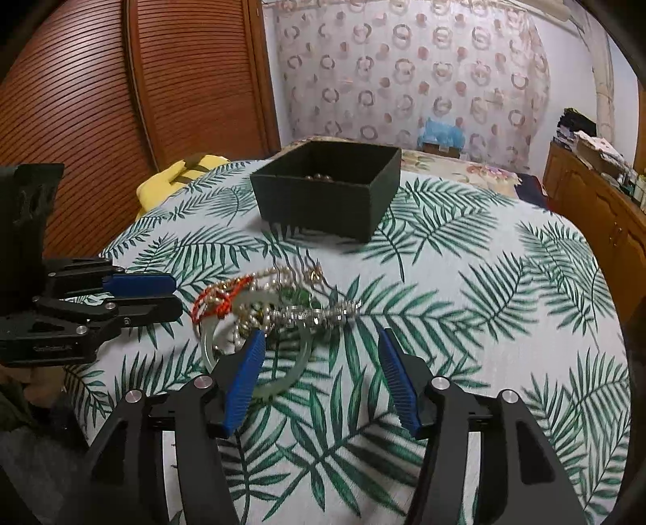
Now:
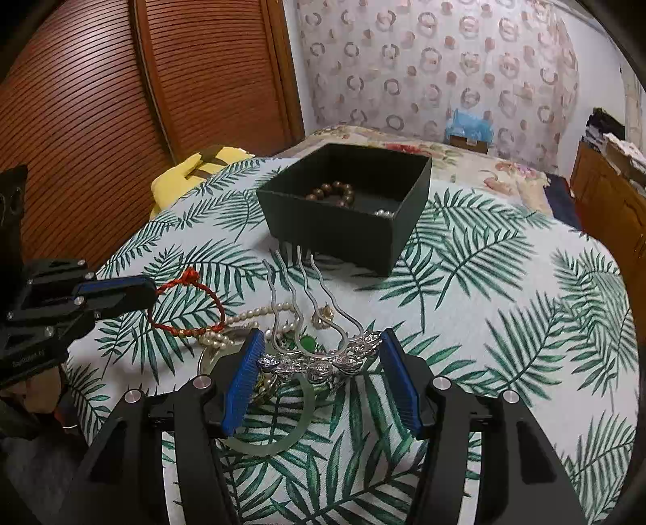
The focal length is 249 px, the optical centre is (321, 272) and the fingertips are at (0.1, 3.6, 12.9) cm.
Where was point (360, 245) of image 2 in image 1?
[343, 215]
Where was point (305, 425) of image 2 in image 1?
[304, 364]
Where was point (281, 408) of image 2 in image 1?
[280, 352]
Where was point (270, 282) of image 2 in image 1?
[263, 253]
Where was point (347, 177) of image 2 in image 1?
[326, 171]
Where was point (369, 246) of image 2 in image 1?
[350, 215]
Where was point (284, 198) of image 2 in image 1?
[274, 179]
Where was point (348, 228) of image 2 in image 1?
[331, 200]
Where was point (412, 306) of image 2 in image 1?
[391, 263]
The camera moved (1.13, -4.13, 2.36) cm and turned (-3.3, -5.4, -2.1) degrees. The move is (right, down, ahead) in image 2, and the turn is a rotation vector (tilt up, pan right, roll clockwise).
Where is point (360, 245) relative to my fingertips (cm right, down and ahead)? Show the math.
In image 1: (343, 215)
Lens distortion: small
With the camera's turn undone = (343, 215) rotated by (3.3, 5.4, 2.1) degrees = (370, 200)
Disparity in y = 200 − 245 = -45 px
Pixels from centre = 200 − 272 = -72 px
Depth = (focal length × move down − pixels from centre × move ahead) ÷ disparity = (249 × (-4.13) − (-72) × 2.36) ÷ (-45) = (-1028.37 − (-169.92)) ÷ (-45) = -858.45 ÷ (-45) = 19.1 cm
Right of the camera = (x − centre x) × depth ÷ focal length = (360 − 321) × 19.1 ÷ 249 = 3.0 cm
Down from the camera = (y − centre y) × depth ÷ focal length = (245 − 272) × 19.1 ÷ 249 = -2.1 cm
From the fingertips = (right, down, depth) − fingertips = (3.0, -2.1, 19.1) − (0.1, 3.6, 12.9) = (2.9, -5.7, 6.2) cm
Would closing now pinch that exact spot? no
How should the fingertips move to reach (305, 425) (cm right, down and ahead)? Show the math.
In image 1: (304, 364)
Lens distortion: too large to triangulate
Depth ≈ 12.4 cm
Right of the camera ≈ -0.9 cm
Down from the camera ≈ 8.8 cm
From the fingertips = (right, down, depth) − fingertips = (-0.9, 8.8, 12.4) − (0.1, 3.6, 12.9) = (-1.0, 5.2, -0.5) cm
Would closing now pinch that exact spot? no
